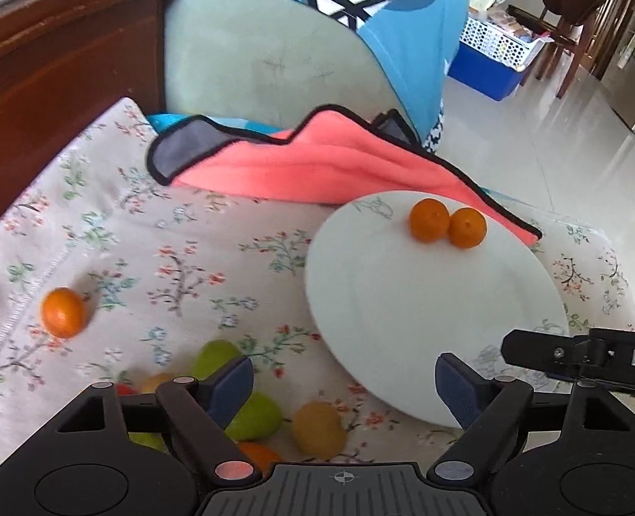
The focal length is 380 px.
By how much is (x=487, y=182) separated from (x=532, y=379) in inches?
36.69

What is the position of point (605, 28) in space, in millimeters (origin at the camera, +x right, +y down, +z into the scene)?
(3248, -2733, 2769)

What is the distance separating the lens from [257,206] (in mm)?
303

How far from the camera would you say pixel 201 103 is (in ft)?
1.34

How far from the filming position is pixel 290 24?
0.32 meters

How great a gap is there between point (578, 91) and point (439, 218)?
3.15 metres

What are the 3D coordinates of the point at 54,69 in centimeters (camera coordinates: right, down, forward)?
(-21.3, -15.1, 21.7)

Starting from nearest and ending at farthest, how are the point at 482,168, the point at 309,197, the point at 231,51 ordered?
the point at 309,197
the point at 231,51
the point at 482,168

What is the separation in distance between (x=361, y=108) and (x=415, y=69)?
7.1 centimetres

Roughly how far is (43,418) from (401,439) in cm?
21.1

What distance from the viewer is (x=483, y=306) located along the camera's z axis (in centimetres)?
25.8

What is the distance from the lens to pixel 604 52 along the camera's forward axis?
2.82 m

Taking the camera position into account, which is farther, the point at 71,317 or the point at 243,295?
the point at 243,295

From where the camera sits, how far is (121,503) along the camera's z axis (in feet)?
0.16

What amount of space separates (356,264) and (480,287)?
0.325 feet

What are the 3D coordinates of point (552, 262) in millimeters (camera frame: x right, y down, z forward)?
(228, 3, 315)

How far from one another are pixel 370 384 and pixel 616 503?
0.17m

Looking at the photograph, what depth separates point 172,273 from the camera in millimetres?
243

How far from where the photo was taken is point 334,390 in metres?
0.20

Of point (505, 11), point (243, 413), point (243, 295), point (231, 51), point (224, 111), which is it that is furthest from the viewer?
point (505, 11)

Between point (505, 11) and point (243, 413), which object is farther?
point (505, 11)

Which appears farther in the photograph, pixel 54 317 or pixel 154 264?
pixel 154 264

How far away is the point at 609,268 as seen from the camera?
0.32 metres
